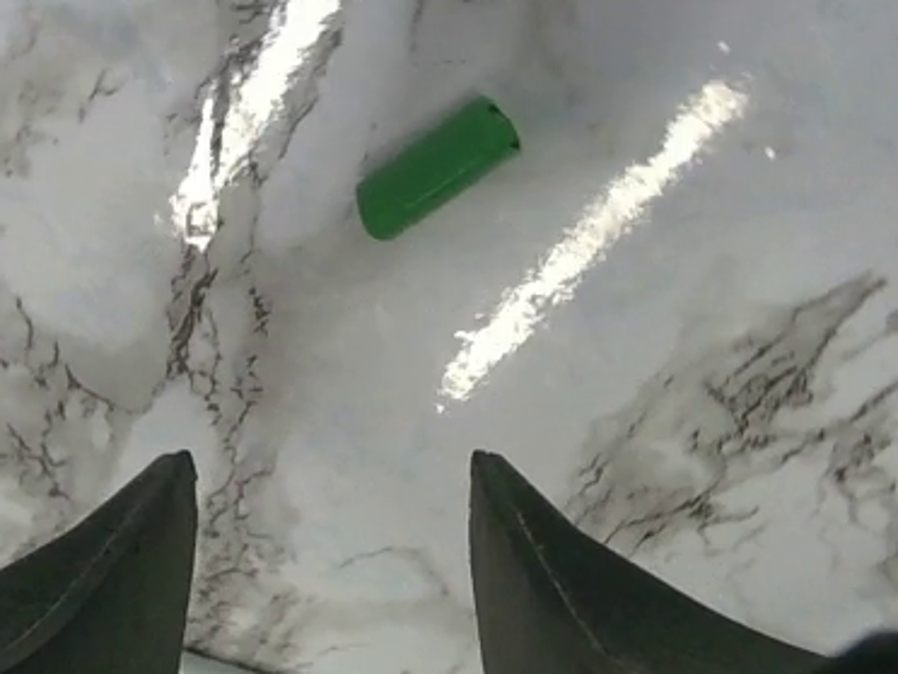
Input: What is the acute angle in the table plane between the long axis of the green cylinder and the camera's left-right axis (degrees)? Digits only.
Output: 37
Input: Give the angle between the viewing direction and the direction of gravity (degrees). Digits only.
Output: 36
